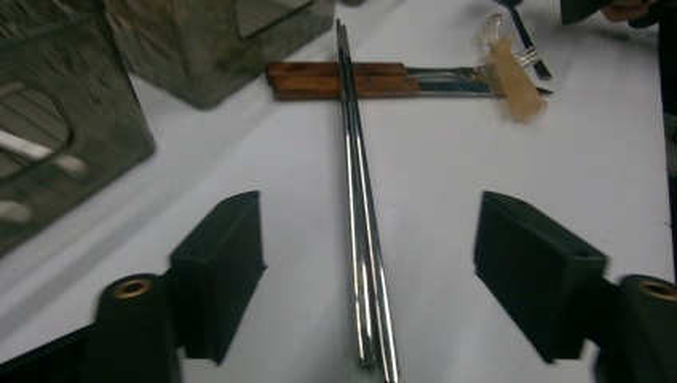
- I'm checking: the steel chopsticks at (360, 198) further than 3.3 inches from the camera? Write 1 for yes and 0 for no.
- 1
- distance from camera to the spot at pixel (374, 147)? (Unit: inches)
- 8.1 inches
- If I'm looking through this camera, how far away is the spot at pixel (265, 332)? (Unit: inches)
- 5.4 inches
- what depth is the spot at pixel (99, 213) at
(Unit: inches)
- 6.4 inches
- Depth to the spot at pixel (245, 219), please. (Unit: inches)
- 3.3 inches
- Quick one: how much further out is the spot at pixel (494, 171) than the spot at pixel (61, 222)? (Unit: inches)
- 1.8 inches
